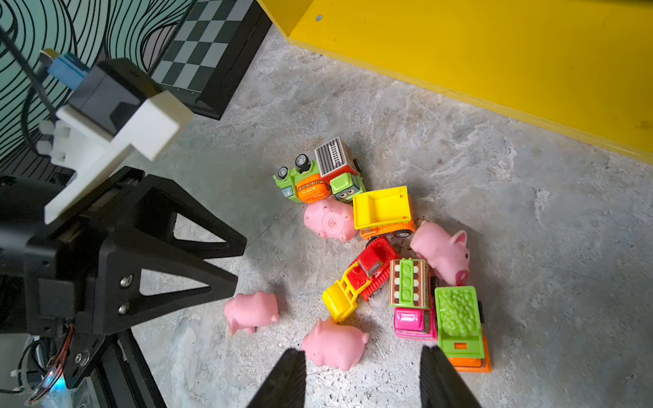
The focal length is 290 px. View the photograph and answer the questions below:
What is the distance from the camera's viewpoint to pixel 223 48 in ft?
1.25

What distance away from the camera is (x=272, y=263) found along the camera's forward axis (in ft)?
0.92

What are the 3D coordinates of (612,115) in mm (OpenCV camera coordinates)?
(187, -54, 166)

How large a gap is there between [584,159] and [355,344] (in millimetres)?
197

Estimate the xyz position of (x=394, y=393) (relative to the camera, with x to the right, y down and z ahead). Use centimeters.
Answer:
(4.9, 12.3, 19.7)

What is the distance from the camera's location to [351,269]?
21.2 centimetres

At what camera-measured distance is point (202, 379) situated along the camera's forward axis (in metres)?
0.28

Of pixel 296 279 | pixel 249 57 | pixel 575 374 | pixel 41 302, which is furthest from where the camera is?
pixel 249 57

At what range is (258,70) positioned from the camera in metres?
0.39

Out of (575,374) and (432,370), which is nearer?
(432,370)

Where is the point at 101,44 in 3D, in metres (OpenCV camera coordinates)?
(-0.388, -0.261, 0.538)

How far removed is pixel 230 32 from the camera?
38.4 centimetres

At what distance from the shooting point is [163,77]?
0.43 metres

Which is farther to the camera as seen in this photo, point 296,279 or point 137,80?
point 296,279

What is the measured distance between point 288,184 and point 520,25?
232 millimetres

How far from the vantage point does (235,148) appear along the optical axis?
1.179 feet

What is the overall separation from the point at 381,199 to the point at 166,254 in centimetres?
15.2

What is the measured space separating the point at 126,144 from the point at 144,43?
531 millimetres

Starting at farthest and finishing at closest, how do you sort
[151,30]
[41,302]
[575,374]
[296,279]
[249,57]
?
[151,30] → [249,57] → [296,279] → [41,302] → [575,374]

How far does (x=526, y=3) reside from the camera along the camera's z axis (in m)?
0.22

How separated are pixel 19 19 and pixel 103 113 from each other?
0.50 meters

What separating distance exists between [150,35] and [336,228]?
0.58 meters

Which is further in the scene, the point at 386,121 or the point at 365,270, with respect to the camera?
the point at 386,121
